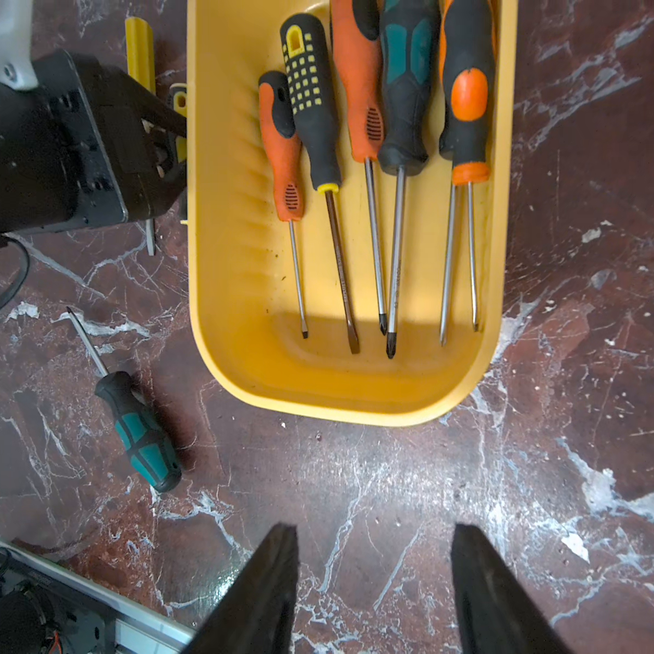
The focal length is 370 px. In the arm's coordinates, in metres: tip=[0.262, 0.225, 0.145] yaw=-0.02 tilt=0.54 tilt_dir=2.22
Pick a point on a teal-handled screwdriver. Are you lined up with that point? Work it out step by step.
Teal-handled screwdriver: pixel (146, 443)
Spot straight below the gripper: (454, 406)
Gap right in the image ≈ -0.227 m
Gap up in the image ≈ -0.042 m
Image right, in the arm's axes = (cos(yaw), sin(yaw)) = (cos(-0.02), sin(-0.02)) = (1.000, -0.020)
Image up, in the arm's axes = (-sin(yaw), cos(yaw)) = (0.020, 1.000)
Move = gap right × image right + gap up × image up = -0.227 × (1.000, -0.020) + (-0.042) × (0.020, 1.000) = (-0.228, -0.037) m
Target = tip + move = (0.262, 0.225) + (-0.228, -0.037) = (0.034, 0.188) m
Distance to move = √((-0.228)² + (-0.037)²) = 0.231 m
Lined up (within 0.02 m)? 0.231 ≥ 0.02, so no
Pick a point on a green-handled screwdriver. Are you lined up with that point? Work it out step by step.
Green-handled screwdriver: pixel (408, 112)
Spot straight below the gripper: (454, 406)
Gap right in the image ≈ -0.022 m
Gap up in the image ≈ 0.154 m
Image right, in the arm's axes = (cos(yaw), sin(yaw)) = (cos(-0.02), sin(-0.02)) = (1.000, -0.020)
Image up, in the arm's axes = (-sin(yaw), cos(yaw)) = (0.020, 1.000)
Move = gap right × image right + gap up × image up = -0.022 × (1.000, -0.020) + 0.154 × (0.020, 1.000) = (-0.019, 0.154) m
Target = tip + move = (0.262, 0.225) + (-0.019, 0.154) = (0.243, 0.379) m
Distance to move = √((-0.019)² + 0.154²) = 0.155 m
Lined up (within 0.02 m)? 0.155 ≥ 0.02, so no
